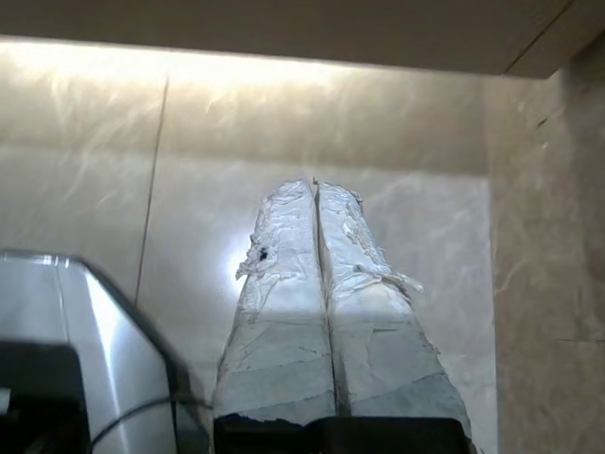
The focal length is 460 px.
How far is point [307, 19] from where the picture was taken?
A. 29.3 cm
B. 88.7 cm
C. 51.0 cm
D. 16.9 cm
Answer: C
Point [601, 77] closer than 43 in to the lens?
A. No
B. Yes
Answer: B
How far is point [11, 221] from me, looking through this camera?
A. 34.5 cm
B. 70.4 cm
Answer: B
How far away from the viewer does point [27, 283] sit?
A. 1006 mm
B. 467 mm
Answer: B
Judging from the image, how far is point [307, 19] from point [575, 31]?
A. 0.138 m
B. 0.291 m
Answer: B
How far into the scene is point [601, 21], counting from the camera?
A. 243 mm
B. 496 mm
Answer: B
